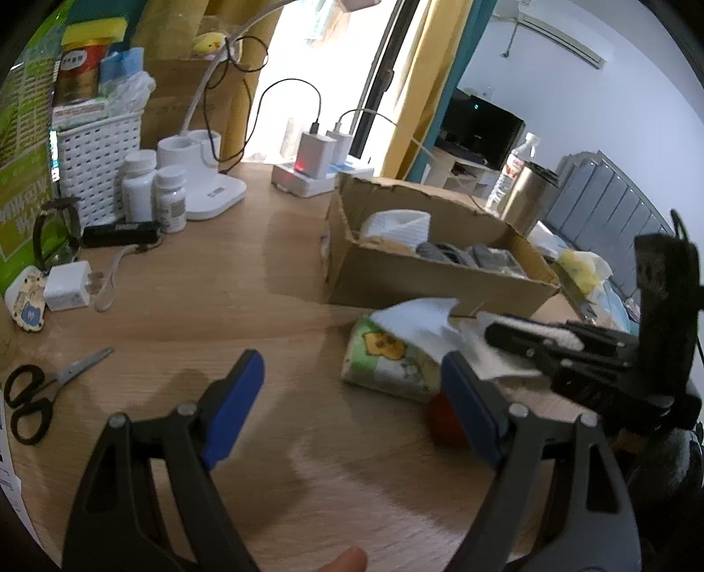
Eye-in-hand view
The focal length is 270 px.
nearer of the surface at (256, 244) and the surface at (461, 116): surface at (256, 244)
est. distance the surface at (223, 350) to the surface at (461, 116) (centimetres): 201.8
lens-to-surface at (223, 350) distance (centimetres): 16.2
camera-to-surface at (220, 202) distance (centimetres): 26.6
distance from camera to the surface at (186, 123) (centimetres): 22.5
